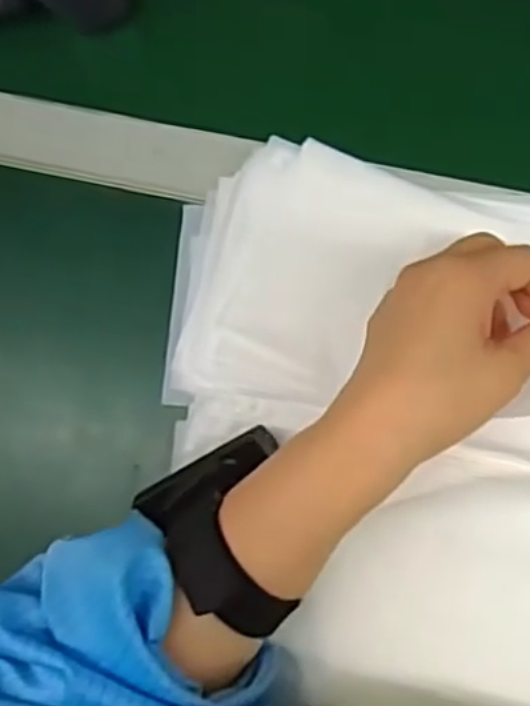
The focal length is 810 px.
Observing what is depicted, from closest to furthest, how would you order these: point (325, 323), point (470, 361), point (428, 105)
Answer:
point (470, 361) → point (325, 323) → point (428, 105)

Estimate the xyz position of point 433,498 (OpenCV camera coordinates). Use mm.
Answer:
(83, 71, 391)

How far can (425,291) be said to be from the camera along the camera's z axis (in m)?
0.335

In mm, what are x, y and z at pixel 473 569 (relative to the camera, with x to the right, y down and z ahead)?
(102, 104, 387)

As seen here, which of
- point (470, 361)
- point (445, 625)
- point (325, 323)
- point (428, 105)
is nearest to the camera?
point (470, 361)

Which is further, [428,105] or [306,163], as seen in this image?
[428,105]

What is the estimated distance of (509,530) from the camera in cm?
38.5

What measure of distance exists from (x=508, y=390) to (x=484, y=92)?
372 millimetres

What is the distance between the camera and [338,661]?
38.8 cm

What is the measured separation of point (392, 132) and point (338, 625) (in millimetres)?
396

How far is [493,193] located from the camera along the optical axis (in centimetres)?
41.6

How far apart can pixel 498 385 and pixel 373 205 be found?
13.2 centimetres

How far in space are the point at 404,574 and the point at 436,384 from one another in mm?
112

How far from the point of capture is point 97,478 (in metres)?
0.446

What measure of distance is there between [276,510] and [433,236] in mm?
170

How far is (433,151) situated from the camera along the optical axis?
24.98 inches

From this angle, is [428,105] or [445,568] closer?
[445,568]

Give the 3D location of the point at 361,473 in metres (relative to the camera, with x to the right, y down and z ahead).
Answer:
(0.040, 0.048, 0.323)

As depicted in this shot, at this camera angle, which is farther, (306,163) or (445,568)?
(306,163)

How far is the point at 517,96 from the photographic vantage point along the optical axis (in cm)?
61.8

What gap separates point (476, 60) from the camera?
0.616 m

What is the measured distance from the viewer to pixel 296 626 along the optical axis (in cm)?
38.9

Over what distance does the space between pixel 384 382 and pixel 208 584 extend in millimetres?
106
